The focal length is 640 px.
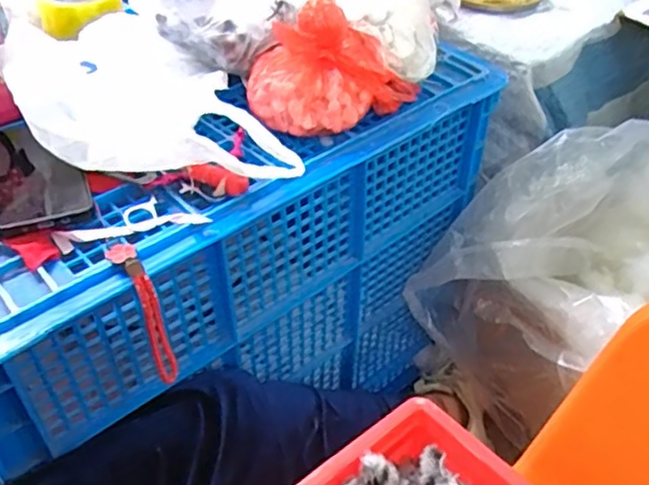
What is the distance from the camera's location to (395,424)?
1.753 feet

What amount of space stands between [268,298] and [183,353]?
0.100 metres

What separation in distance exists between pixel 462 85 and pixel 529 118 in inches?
5.17

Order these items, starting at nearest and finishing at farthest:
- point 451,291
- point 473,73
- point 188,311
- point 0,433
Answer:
point 0,433 < point 188,311 < point 473,73 < point 451,291

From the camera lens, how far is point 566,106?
32.00 inches

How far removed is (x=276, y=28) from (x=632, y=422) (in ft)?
1.536

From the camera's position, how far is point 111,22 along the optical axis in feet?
2.302

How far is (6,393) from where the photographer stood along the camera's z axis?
1.569ft

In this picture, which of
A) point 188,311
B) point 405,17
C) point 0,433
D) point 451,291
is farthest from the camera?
point 451,291

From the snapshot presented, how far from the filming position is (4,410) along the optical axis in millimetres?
492

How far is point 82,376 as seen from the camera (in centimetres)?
54.0

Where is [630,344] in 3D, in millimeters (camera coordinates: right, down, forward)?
(221, 74, 465)

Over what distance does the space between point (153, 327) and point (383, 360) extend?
18.15 inches

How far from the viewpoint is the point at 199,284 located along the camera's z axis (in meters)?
0.576

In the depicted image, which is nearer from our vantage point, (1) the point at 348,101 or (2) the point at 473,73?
(1) the point at 348,101

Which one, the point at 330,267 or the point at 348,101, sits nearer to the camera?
the point at 348,101

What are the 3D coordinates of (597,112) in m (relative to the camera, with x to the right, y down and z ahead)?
(0.390, -0.186, 0.913)

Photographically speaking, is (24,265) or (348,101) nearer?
(24,265)

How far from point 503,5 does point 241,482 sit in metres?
0.654

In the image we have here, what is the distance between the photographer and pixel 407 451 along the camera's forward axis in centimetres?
55.7

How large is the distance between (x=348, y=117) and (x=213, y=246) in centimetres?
18.8

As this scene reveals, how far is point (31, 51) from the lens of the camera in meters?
0.594

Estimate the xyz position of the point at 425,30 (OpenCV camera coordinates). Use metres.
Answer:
(0.109, -0.229, 0.689)
